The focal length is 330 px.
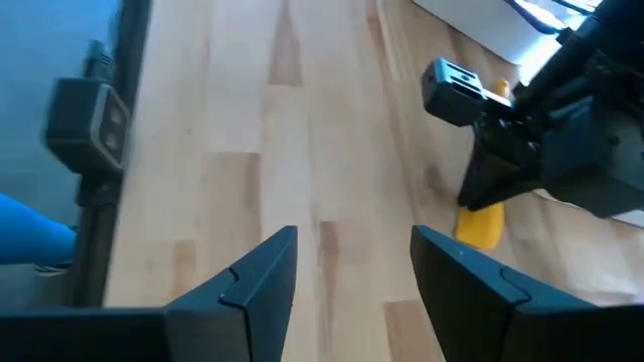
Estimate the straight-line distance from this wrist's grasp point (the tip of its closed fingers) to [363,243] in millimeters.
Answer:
151

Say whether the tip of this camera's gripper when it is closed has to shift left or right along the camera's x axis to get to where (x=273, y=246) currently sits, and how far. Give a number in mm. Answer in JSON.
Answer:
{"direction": "left", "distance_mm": 25}

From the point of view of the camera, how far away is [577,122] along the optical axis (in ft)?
0.636

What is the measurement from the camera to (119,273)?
20.5 centimetres

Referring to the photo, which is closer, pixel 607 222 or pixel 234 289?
pixel 234 289

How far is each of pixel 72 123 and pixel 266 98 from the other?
14.3 cm

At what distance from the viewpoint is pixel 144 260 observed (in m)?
0.211

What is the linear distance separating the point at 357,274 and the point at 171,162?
162mm

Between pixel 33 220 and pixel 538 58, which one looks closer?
pixel 538 58

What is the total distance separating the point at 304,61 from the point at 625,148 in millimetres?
249

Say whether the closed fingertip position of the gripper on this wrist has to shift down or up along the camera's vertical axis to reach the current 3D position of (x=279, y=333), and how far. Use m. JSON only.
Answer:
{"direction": "down", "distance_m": 0.019}

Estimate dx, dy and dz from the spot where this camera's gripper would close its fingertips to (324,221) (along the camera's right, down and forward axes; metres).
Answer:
(-0.014, 0.013, 0.145)

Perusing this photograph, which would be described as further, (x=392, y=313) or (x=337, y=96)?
(x=337, y=96)

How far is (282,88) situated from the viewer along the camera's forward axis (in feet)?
0.961

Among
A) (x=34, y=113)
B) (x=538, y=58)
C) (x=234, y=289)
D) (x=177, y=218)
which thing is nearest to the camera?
(x=234, y=289)

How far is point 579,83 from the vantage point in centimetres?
20.8

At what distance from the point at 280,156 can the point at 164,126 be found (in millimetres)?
91

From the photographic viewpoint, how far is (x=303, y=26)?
32.9 cm

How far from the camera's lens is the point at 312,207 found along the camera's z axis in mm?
257

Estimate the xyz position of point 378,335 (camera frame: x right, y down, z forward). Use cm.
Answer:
(3.6, 11.0, 23.1)

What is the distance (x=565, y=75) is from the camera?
0.217m

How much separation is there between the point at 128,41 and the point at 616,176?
35.3 cm

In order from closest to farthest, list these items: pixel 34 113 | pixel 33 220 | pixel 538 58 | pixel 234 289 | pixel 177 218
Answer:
pixel 234 289
pixel 177 218
pixel 538 58
pixel 33 220
pixel 34 113

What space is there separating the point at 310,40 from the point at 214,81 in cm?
10.7

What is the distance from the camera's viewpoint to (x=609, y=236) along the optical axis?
1.073 ft

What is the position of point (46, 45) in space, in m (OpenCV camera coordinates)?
(-0.952, -0.457, 1.091)

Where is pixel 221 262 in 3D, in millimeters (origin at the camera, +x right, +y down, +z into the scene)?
(-73, 56, 223)
